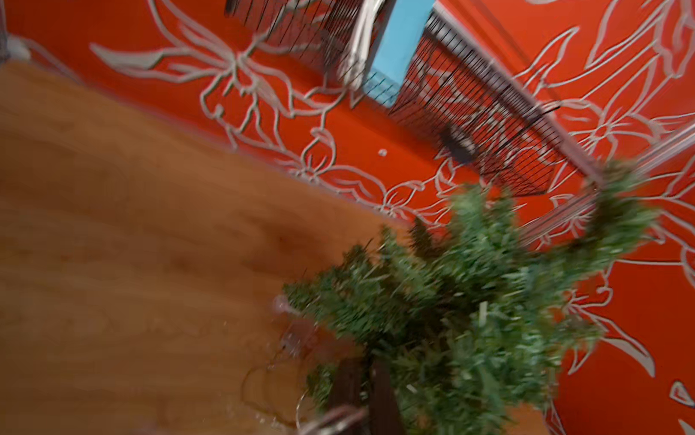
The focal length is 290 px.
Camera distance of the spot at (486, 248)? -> 8.9in
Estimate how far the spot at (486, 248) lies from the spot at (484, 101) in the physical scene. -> 16.8in
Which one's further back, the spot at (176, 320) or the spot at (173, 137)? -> The spot at (173, 137)
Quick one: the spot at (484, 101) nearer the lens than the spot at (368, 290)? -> No
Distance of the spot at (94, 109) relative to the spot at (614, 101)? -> 37.8in
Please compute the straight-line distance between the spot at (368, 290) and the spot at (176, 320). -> 10.0in
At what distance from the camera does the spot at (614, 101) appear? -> 22.4in
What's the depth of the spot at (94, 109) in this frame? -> 18.4in
